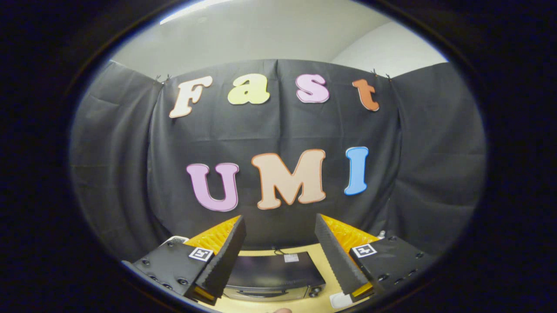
The light wooden table at <320, 254> is less than 10 inches from camera, true? (Y/N)
N.
what is distance of the black cloth wall at <278, 130> to the camera
Close to 26.2 inches.
Camera distance of the spot at <381, 149>?
It's 29.6 inches away.
what depth is the spot at <222, 164> at
It's 25.7 inches away.
